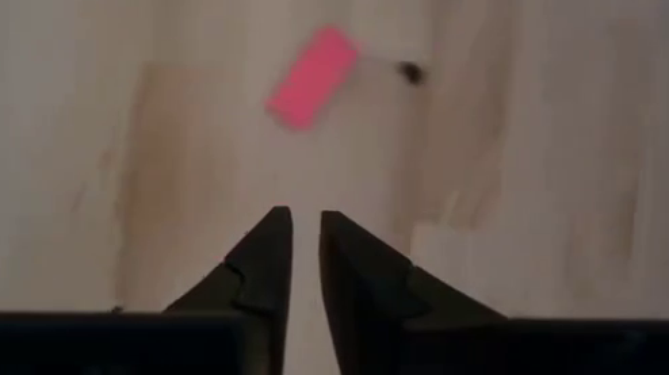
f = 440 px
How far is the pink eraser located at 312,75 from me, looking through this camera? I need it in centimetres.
Looks like 20.9 centimeters.

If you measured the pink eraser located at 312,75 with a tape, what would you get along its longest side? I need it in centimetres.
It measures roughly 5.3 centimeters.

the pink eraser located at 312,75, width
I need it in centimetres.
About 2.4 centimeters across.

